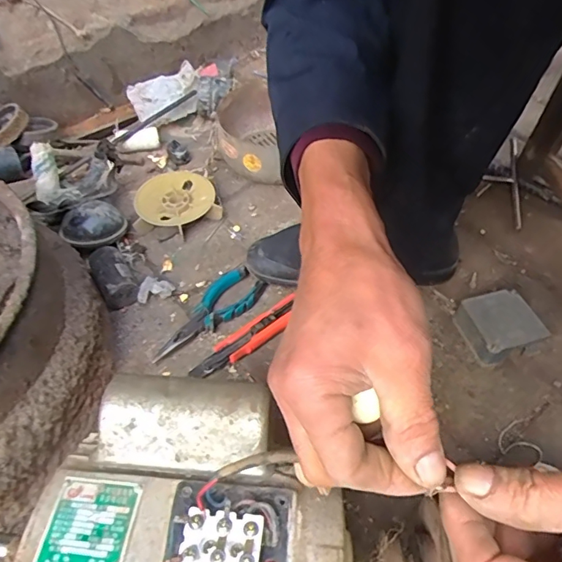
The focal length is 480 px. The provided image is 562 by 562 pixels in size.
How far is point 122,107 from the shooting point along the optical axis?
2.845 feet

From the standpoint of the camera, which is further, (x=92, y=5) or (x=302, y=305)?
(x=92, y=5)

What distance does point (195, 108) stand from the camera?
2.834 ft

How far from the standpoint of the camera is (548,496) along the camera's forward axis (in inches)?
7.79

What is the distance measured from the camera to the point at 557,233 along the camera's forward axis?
67.3 cm

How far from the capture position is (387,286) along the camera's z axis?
0.731 ft

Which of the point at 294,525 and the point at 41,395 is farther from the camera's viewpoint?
the point at 41,395

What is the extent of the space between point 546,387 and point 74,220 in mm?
610

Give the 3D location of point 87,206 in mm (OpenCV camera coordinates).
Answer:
(-263, -102, 646)

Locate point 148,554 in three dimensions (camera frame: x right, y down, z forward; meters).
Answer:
(-0.075, 0.156, 0.270)

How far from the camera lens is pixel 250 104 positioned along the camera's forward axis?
31.51 inches

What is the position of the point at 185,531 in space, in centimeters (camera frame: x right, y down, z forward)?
(-5.2, 13.7, 26.0)

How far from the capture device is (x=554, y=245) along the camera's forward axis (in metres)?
0.660

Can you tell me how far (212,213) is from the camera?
681mm

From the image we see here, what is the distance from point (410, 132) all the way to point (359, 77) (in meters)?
0.057

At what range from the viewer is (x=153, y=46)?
0.865m

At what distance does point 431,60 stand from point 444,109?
53mm

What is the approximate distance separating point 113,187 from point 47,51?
28.7cm

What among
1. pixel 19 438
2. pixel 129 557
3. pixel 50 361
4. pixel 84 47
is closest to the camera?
pixel 129 557

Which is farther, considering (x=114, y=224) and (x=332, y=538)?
(x=114, y=224)

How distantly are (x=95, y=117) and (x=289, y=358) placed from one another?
0.795 m

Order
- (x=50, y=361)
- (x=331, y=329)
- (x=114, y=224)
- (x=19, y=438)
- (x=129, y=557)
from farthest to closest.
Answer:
(x=114, y=224) → (x=50, y=361) → (x=19, y=438) → (x=129, y=557) → (x=331, y=329)

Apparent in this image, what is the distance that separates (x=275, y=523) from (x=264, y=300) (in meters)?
0.350
